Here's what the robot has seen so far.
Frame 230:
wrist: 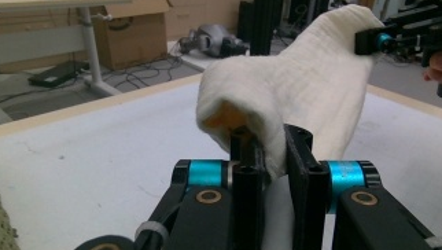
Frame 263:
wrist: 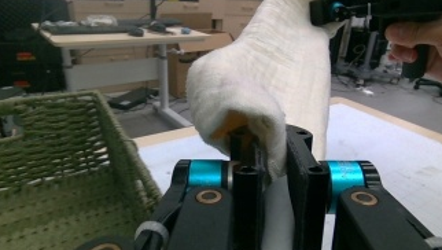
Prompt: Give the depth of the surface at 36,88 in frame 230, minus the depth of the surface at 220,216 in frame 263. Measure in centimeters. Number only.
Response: 202

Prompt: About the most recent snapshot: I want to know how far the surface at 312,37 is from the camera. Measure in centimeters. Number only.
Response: 27

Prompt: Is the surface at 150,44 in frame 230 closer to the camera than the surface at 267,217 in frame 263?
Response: No.

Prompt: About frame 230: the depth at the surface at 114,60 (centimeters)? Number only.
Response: 238

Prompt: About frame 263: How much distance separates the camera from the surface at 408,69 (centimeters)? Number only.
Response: 32

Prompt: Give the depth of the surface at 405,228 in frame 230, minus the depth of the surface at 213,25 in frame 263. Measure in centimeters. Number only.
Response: -284

